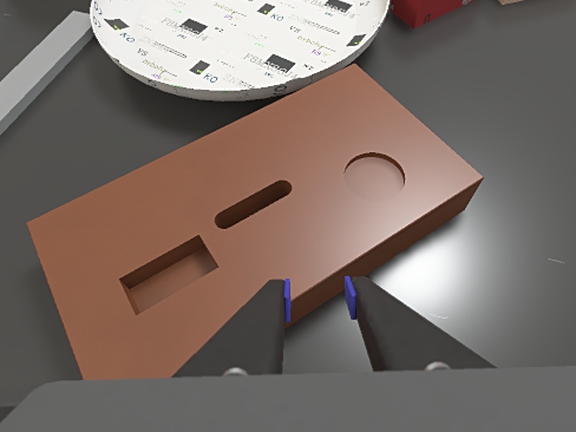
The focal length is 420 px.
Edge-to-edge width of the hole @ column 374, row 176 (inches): 1.2
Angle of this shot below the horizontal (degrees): 59
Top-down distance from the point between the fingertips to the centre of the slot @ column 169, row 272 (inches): 2.8
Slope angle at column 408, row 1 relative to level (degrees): 90
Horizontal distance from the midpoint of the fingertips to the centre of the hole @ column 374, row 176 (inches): 3.3
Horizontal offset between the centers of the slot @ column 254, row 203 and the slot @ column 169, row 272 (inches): 2.1
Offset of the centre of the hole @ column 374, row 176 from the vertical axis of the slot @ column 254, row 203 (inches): 2.5
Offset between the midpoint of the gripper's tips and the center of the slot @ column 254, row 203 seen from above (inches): 2.7
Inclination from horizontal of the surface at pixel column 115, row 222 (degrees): 0
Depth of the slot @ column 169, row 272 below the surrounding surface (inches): 0.5
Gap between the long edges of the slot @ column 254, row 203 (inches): 0.4
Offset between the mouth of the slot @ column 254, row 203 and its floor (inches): 0.7
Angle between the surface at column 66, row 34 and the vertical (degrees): 90
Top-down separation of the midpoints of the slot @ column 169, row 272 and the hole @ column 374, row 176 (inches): 4.4
